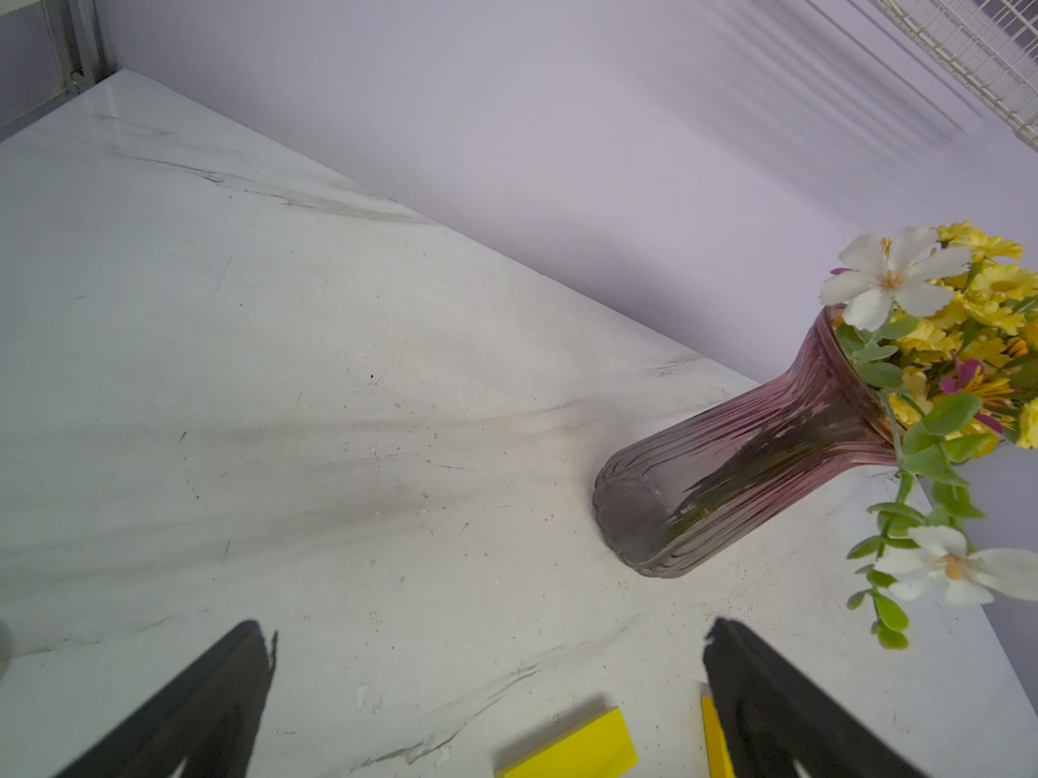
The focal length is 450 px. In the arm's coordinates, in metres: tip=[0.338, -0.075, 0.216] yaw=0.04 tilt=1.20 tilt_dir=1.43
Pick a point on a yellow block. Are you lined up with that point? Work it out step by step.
Yellow block: at (592, 757)
Going straight down, the gripper lands at: (333, 730)
Offset right in the image ≈ 0.158 m
Offset up in the image ≈ -0.008 m
Image right, in the arm's axes = (cos(yaw), sin(yaw)) = (cos(0.04), sin(0.04)) = (0.999, 0.040)
Image up, in the arm's axes = (-sin(yaw), cos(yaw)) = (-0.040, 0.999)
Move = offset right × image right + offset up × image up = 0.158 × (0.999, 0.040) + (-0.008) × (-0.040, 0.999) = (0.158, -0.002) m
Goal = tip + move = (0.338, -0.075) + (0.158, -0.002) = (0.496, -0.077) m
Length of the move = √(0.158² + (-0.002)²) = 0.158 m
Lined up (within 0.02 m)? 0.158 ≥ 0.02, so no
